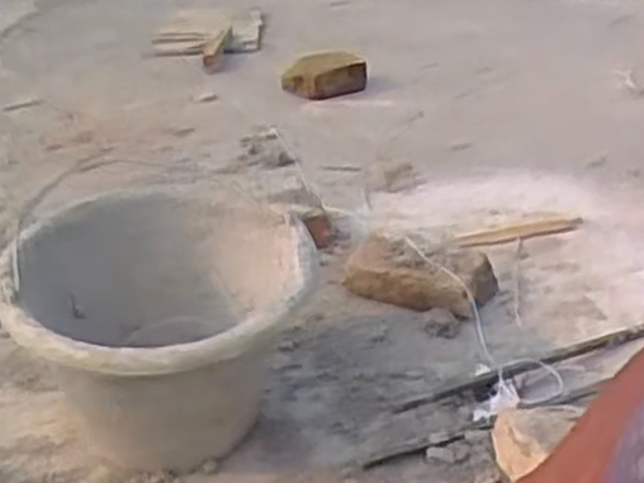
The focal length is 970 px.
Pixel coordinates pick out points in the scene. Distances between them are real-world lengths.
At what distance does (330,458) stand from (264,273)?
0.18m

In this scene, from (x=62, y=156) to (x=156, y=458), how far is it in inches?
30.85

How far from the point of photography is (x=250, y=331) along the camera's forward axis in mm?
692

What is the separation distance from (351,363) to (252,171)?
484 mm

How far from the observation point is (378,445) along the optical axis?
0.81 meters

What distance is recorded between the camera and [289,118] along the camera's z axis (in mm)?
1518

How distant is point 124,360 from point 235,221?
0.774ft

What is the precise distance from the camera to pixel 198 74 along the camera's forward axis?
1.82 m

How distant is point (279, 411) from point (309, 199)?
0.36m

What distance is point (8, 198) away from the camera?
1303mm

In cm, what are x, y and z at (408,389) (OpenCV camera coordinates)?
(7.8, 13.3, 87.7)

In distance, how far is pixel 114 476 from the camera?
78.9 cm

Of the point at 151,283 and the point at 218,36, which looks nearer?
the point at 151,283

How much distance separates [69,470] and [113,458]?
40mm

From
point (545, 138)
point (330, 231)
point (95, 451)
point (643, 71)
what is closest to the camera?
point (95, 451)

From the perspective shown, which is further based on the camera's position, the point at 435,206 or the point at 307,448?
the point at 435,206

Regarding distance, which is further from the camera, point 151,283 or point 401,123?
point 401,123

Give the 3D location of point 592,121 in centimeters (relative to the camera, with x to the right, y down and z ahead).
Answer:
(38.5, -17.2, 140.9)

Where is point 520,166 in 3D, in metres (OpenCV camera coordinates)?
(0.271, -0.102, 1.347)

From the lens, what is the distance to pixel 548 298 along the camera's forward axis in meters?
1.03

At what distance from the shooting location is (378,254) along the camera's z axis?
3.375 ft

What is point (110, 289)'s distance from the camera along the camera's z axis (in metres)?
0.88

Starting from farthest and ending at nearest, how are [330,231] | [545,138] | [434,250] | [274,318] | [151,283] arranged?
[545,138], [330,231], [434,250], [151,283], [274,318]
